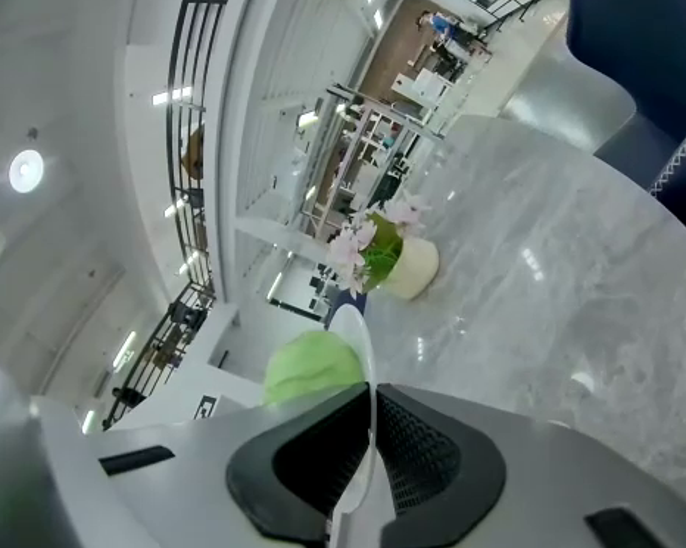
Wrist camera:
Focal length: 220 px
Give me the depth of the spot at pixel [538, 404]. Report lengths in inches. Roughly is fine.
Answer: It's about 4in away.
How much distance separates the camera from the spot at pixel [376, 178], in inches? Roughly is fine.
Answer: Depth: 92in.
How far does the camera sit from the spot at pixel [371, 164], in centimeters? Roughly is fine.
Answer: The spot at pixel [371, 164] sits about 230cm away.
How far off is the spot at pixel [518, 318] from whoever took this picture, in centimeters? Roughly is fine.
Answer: I'd say 16cm.
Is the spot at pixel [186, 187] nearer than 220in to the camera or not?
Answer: yep
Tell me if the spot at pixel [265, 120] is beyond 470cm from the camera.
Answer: nope
